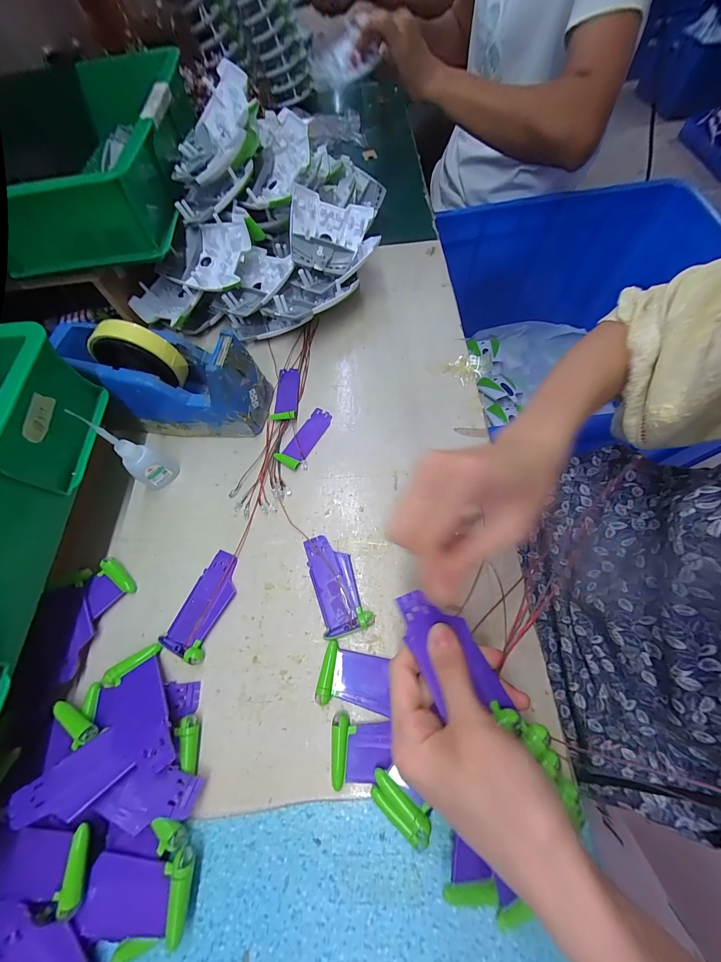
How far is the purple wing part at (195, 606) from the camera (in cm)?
29.2
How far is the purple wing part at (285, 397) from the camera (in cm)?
39.1
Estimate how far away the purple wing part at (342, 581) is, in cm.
29.2
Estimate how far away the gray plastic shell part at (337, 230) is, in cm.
40.4
